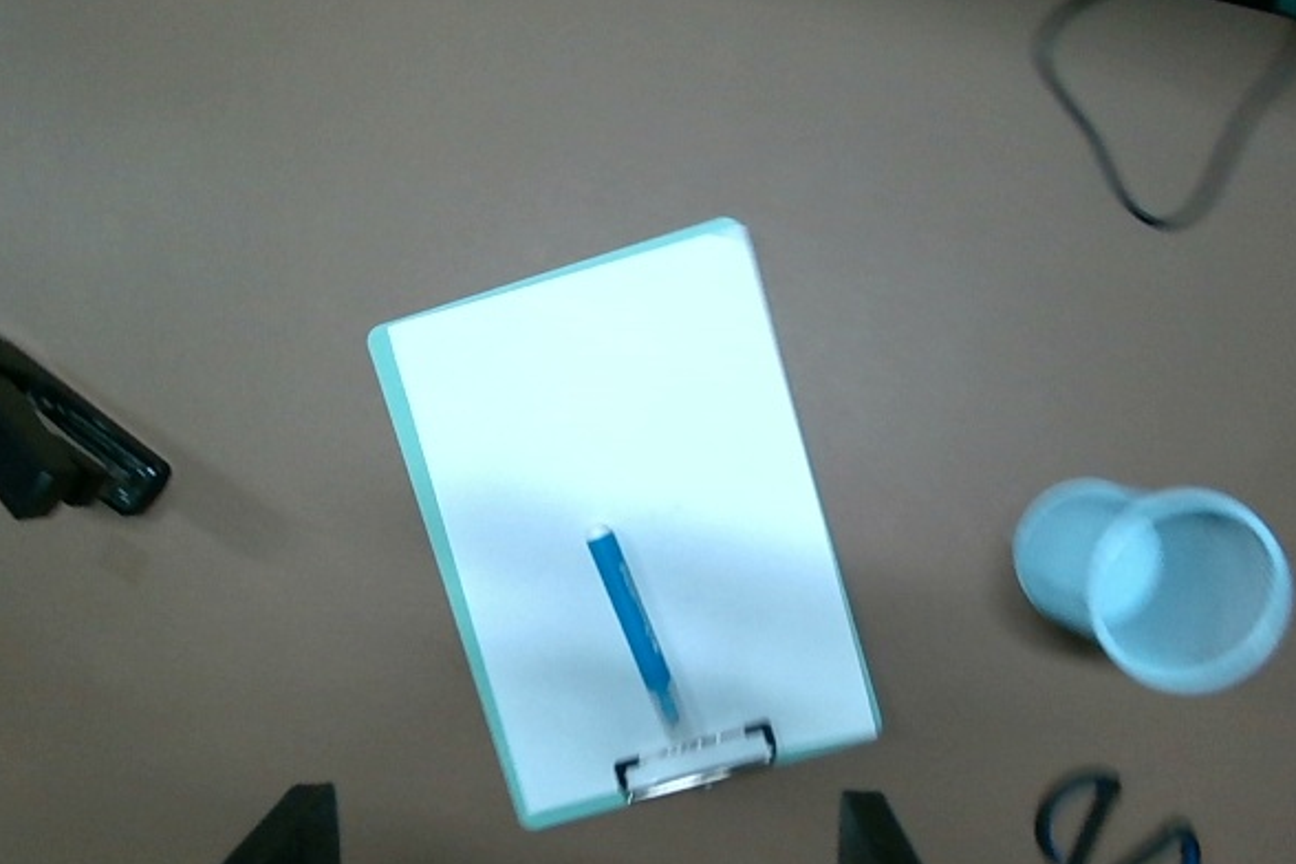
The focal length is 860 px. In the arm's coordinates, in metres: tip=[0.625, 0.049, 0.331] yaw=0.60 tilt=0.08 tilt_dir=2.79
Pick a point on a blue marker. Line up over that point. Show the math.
Blue marker: at (607, 552)
Going straight down, the gripper lands at: (655, 575)
Offset right in the image ≈ -0.026 m
Offset up in the image ≈ 0.014 m
Image right, in the arm's axes = (cos(yaw), sin(yaw)) = (cos(0.60), sin(0.60)) = (0.825, 0.565)
Image up, in the arm's axes = (-sin(yaw), cos(yaw)) = (-0.565, 0.825)
Move = offset right × image right + offset up × image up = -0.026 × (0.825, 0.565) + 0.014 × (-0.565, 0.825) = (-0.029, -0.003) m
Goal = tip + move = (0.625, 0.049) + (-0.029, -0.003) = (0.596, 0.046) m
Length of the move = √((-0.029)² + (-0.003)²) = 0.029 m
Lined up before moving (within 0.02 m)? 0.029 ≥ 0.02, so no
